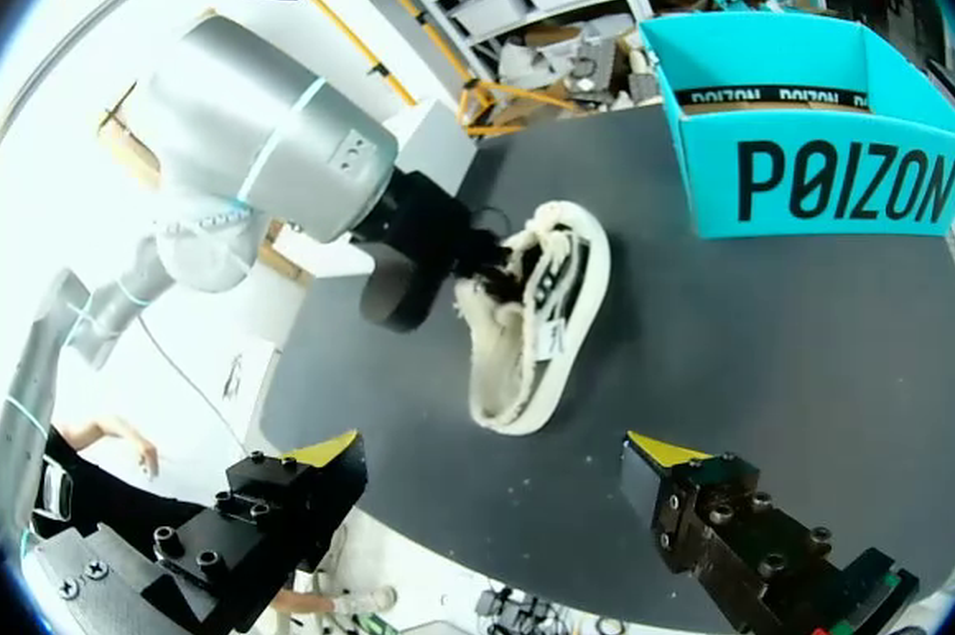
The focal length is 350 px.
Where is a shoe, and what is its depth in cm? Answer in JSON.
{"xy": [529, 338], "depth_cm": 29.5}
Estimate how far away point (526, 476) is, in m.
0.311
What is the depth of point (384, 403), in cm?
45.2
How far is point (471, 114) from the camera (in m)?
2.143
